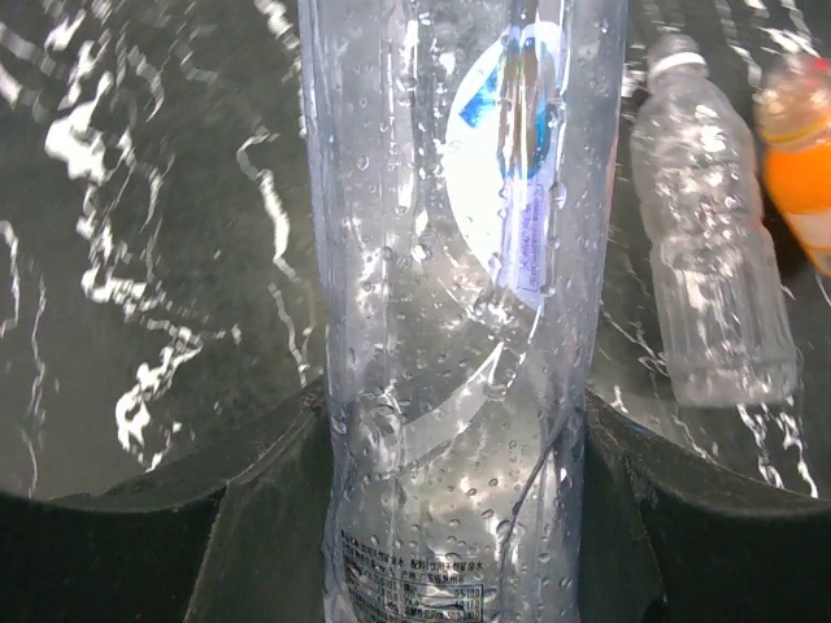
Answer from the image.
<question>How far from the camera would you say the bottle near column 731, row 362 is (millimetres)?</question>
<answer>roughly 337 mm</answer>
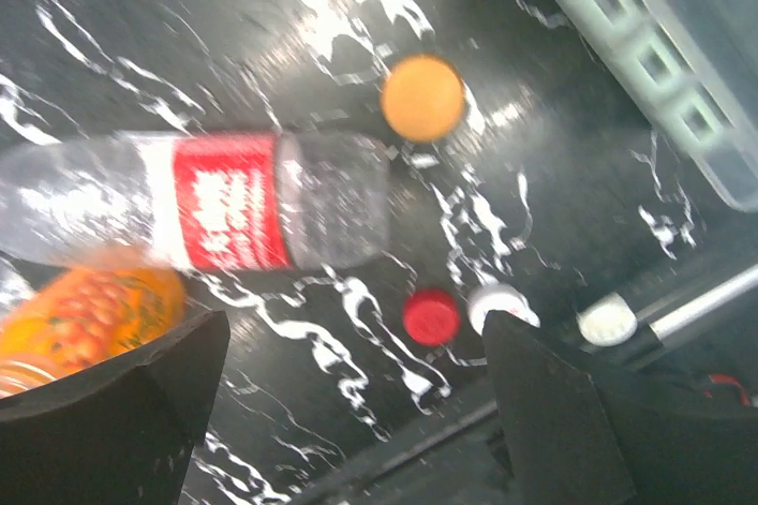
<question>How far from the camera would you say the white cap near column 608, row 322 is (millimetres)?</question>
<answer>roughly 277 mm</answer>
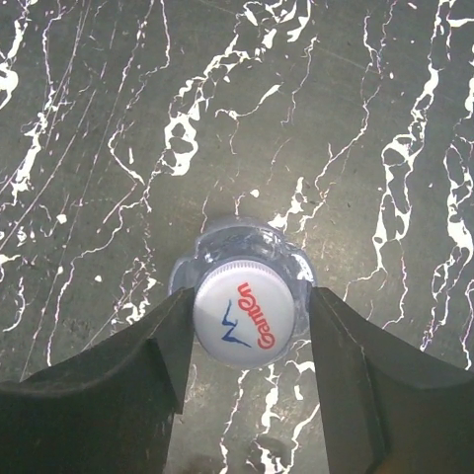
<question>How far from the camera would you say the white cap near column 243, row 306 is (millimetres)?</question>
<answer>roughly 132 mm</answer>
